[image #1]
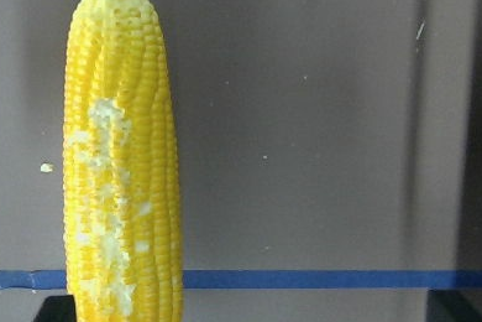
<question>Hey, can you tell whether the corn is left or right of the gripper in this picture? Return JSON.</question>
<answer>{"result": "left"}</answer>
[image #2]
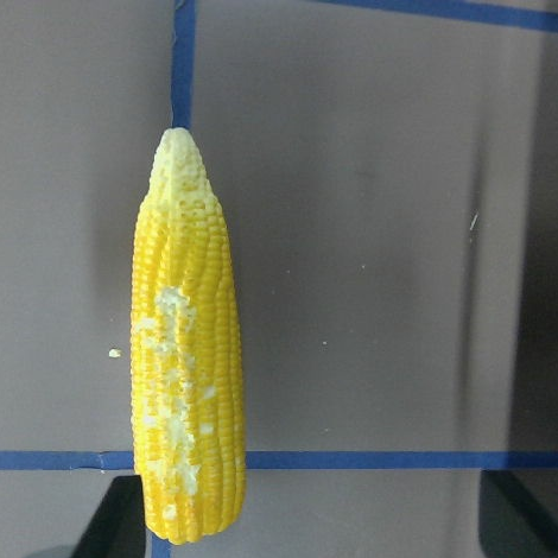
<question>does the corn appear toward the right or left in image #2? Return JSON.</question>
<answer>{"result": "left"}</answer>
